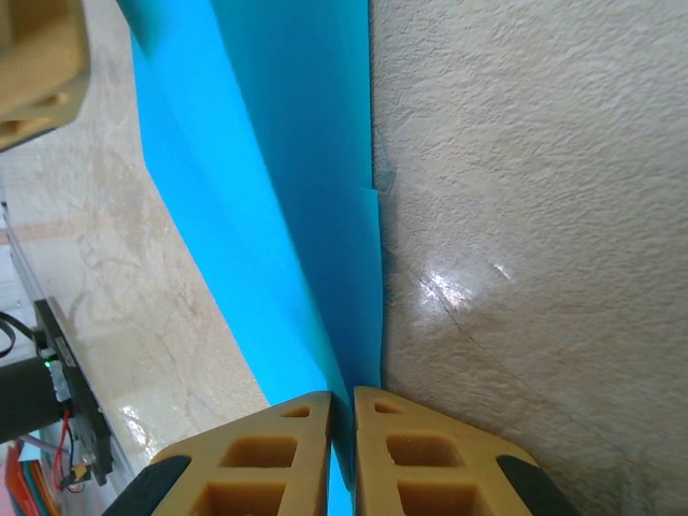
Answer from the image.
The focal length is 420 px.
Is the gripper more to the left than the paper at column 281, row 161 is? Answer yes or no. no
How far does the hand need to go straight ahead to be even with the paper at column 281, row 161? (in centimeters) 1.6
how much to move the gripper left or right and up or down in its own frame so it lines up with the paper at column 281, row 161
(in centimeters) left: 1.3 / up: 5.1
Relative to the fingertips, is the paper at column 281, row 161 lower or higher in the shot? higher
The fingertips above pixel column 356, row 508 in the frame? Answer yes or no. yes
